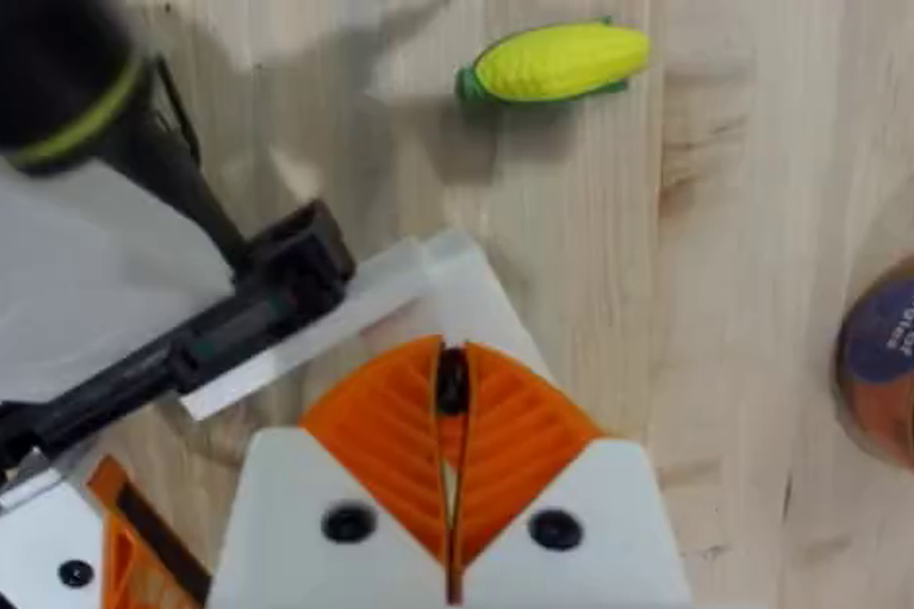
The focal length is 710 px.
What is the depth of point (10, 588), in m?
0.21
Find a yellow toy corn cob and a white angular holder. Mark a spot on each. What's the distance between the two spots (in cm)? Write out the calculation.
Yellow toy corn cob: pixel (557, 61), depth: about 32.3 cm
White angular holder: pixel (432, 283), depth: about 18.9 cm
Offset across the image: about 12.5 cm
Depth offset = 32.3 - 18.9 = 13.4 cm
Total distance = sqrt(offset across the image^2 + depth offset^2) = sqrt(12.5^2 + 13.4^2) = 18.3 cm
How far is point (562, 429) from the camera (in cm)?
16.5
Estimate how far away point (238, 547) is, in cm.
12.9
